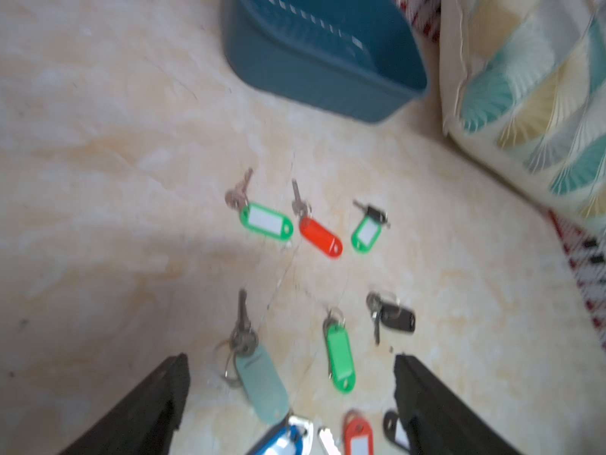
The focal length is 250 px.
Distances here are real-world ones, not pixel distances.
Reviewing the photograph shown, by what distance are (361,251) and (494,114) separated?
0.226m

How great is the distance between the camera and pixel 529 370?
1.141ft

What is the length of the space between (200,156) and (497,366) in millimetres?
393

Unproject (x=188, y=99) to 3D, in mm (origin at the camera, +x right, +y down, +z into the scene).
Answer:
(-99, -104, 215)

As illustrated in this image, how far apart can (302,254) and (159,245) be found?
0.113 metres

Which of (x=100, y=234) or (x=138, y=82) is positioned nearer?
(x=100, y=234)

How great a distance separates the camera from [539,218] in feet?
1.766

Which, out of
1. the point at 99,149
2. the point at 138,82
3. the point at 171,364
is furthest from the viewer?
the point at 138,82

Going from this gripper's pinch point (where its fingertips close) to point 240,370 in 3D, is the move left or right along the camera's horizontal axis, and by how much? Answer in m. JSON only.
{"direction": "left", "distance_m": 0.037}

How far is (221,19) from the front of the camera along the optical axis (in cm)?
26.3

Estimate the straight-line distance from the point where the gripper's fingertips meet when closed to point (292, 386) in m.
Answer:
0.108

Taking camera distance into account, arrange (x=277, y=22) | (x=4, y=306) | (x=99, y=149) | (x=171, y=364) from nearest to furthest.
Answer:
1. (x=171, y=364)
2. (x=4, y=306)
3. (x=99, y=149)
4. (x=277, y=22)

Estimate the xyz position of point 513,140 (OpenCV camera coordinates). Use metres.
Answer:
(0.274, -0.107, 0.349)

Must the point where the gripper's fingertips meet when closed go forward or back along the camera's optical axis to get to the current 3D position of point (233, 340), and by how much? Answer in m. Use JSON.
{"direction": "forward", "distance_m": 0.079}

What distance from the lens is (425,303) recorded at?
28.7 cm

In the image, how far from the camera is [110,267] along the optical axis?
0.151m

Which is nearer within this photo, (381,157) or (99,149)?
(99,149)

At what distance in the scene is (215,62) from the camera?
24.2 centimetres

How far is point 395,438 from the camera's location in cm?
21.3

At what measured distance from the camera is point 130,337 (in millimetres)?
146

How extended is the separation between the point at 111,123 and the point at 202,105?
0.073m

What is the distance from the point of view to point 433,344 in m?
0.273

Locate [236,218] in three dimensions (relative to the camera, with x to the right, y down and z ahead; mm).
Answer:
(-54, -7, 204)

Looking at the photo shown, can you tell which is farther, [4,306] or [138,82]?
[138,82]

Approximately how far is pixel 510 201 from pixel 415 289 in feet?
1.136

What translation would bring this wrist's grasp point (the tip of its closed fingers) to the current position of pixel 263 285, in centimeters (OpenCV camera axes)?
(-2.6, -0.7, 10.3)
